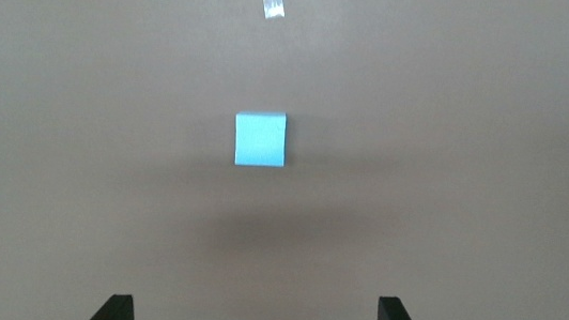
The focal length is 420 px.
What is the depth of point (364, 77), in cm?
54.7
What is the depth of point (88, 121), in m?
0.560
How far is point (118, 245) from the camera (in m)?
0.597
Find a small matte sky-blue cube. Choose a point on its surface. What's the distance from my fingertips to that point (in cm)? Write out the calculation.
Where the fingertips would meet: at (257, 304), depth ≈ 16.4 cm
Small matte sky-blue cube: at (260, 132), depth ≈ 53.3 cm
Ahead = object depth − fingertip depth = 53.3 − 16.4 = 36.9 cm
Right of the fingertips ≈ -1.9 cm
Down from the fingertips ≈ -8.3 cm
Straight-line distance = √(ahead² + right² + down²) = √(36.9² + (-1.9)² + (-8.3)²) = 37.9 cm
